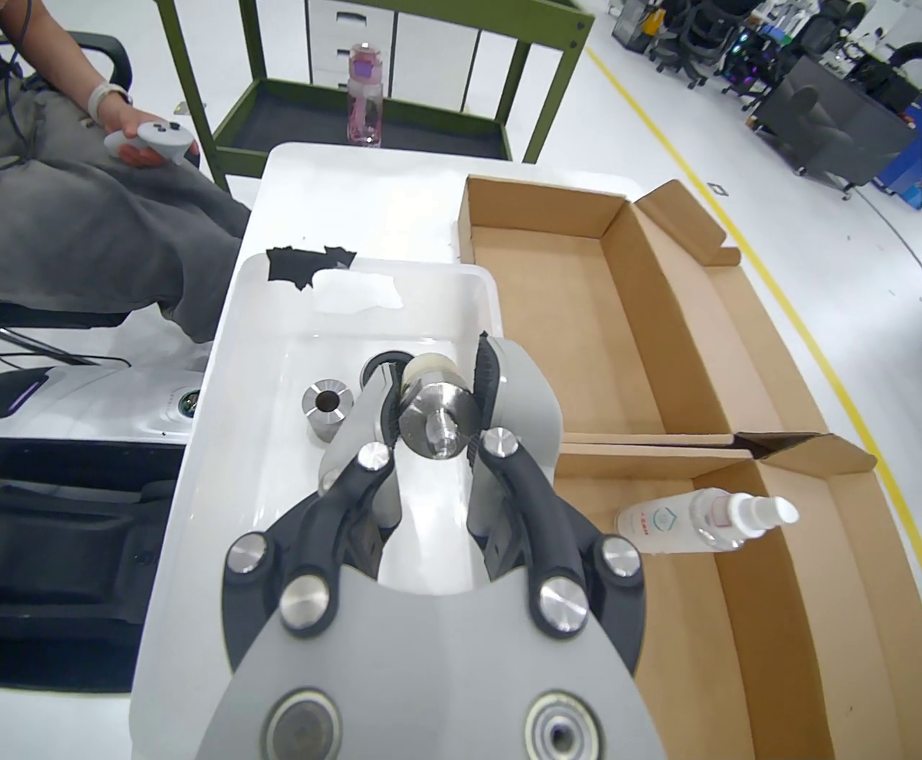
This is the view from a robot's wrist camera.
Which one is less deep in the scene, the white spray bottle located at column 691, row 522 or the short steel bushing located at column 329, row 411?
The white spray bottle.
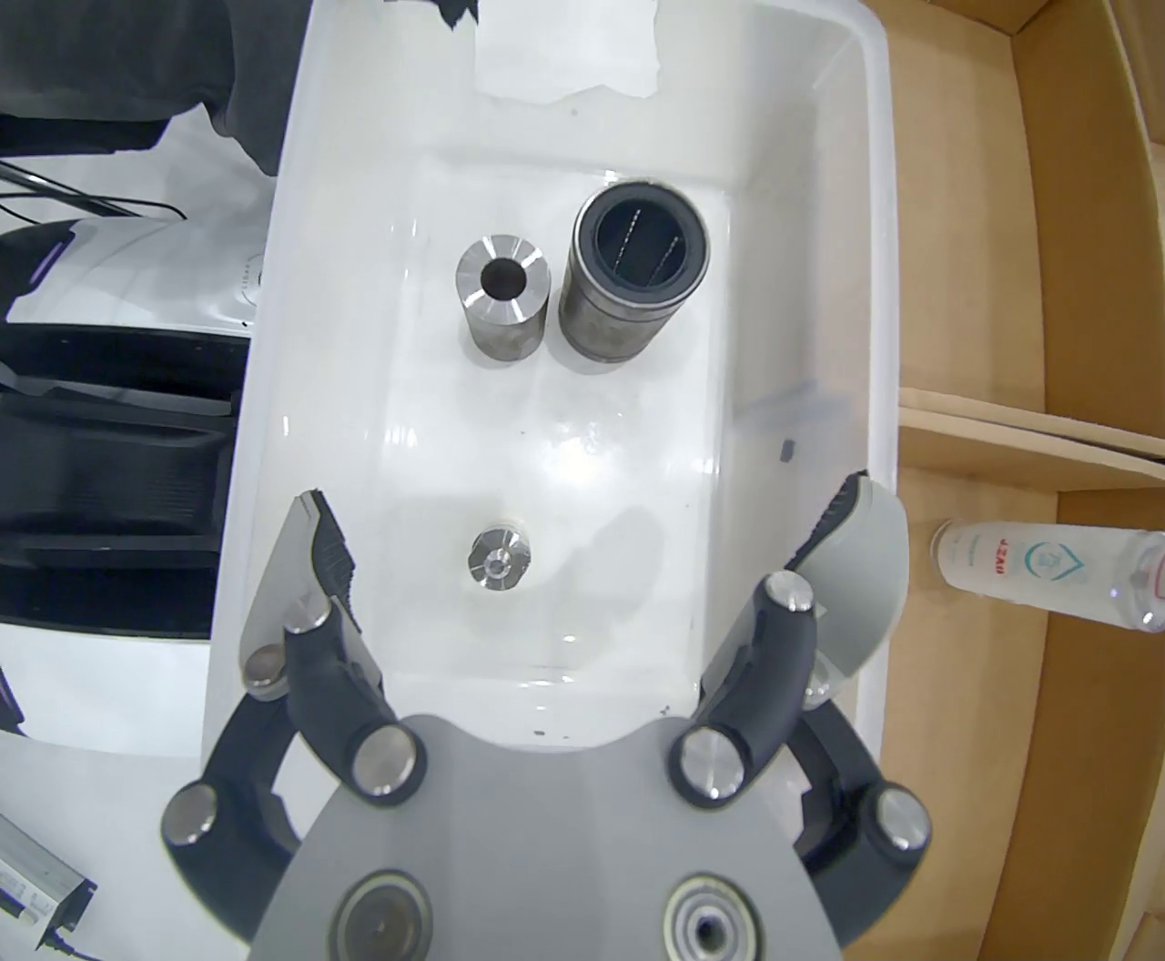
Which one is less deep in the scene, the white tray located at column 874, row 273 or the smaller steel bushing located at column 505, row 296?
The white tray.
